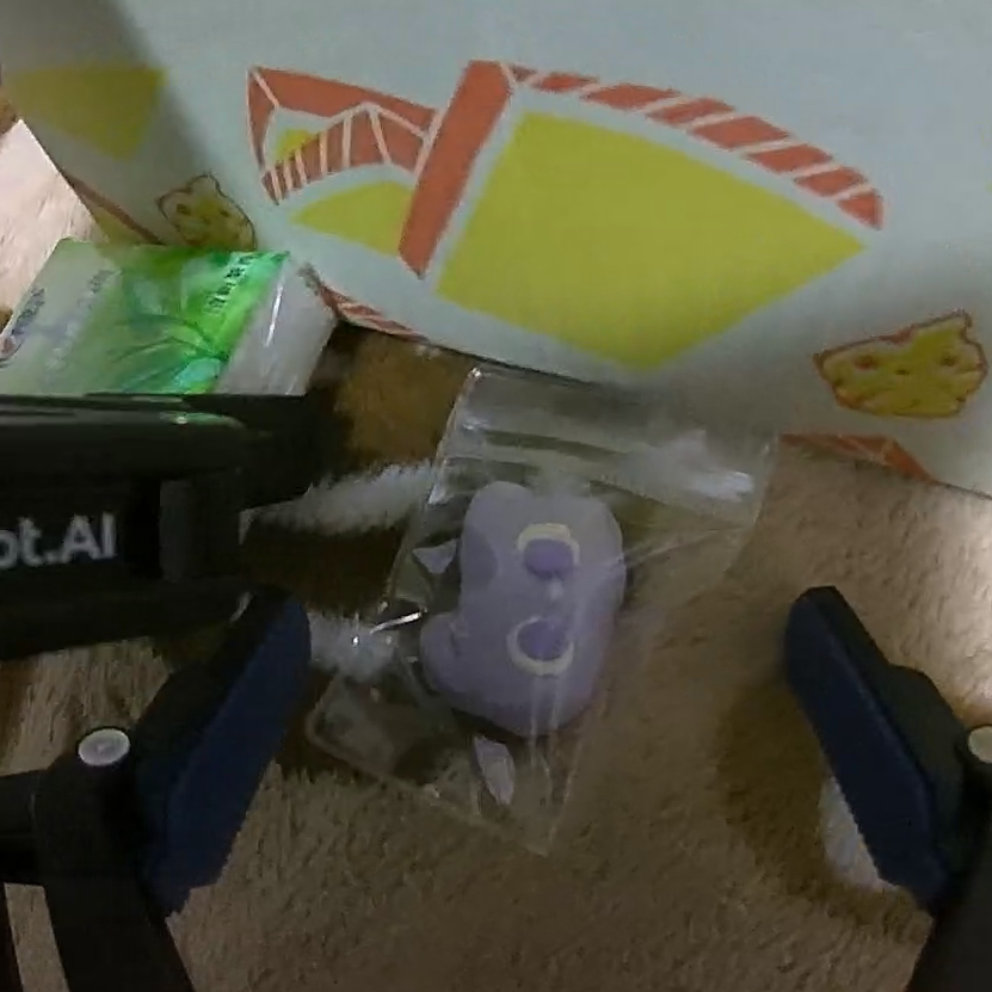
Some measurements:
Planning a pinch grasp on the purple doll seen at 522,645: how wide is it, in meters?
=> 0.025 m.
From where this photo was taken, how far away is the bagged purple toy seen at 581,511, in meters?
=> 0.119 m.
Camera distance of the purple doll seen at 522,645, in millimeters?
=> 106 mm.
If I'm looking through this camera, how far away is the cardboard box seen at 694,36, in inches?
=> 2.5 in.
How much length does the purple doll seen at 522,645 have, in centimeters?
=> 3.9 cm.
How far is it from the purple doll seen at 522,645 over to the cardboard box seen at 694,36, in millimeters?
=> 85 mm.
